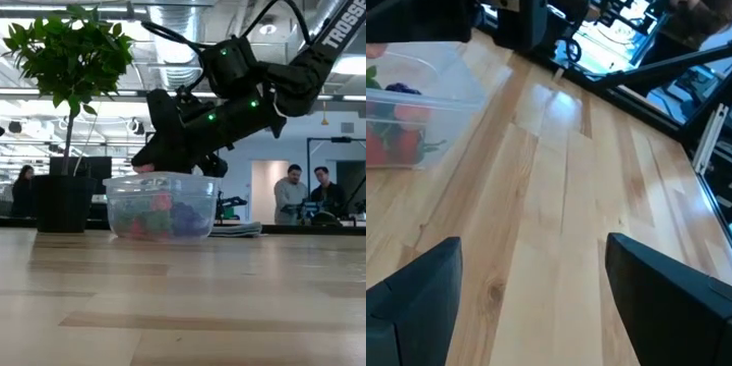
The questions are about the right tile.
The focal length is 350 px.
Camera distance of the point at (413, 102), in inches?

9.1 in

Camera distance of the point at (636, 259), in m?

0.089 m

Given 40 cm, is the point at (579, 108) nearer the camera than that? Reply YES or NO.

NO

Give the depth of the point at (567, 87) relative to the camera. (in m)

0.696 m

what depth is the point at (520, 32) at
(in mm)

248 mm

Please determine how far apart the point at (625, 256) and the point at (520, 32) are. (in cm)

20.2 cm

